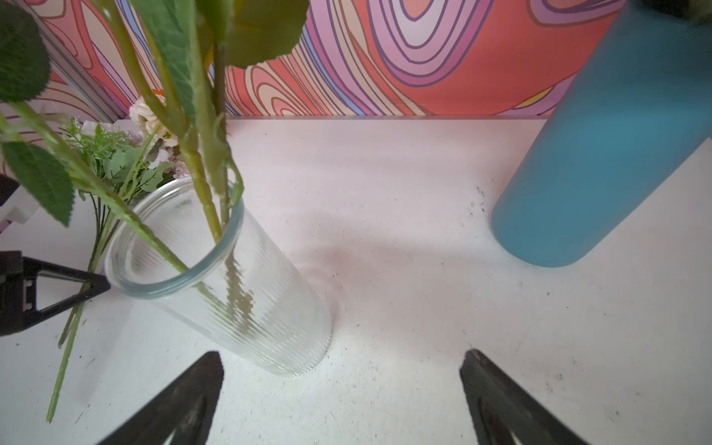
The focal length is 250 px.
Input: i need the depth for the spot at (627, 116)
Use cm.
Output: around 15.7 centimeters
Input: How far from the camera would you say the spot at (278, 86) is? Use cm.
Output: around 50.6 centimeters
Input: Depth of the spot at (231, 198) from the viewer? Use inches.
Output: around 4.7 inches
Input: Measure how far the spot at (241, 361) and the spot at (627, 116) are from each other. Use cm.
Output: around 37.4 centimeters
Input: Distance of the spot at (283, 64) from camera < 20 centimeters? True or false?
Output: false
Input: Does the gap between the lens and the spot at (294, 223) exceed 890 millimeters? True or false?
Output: false
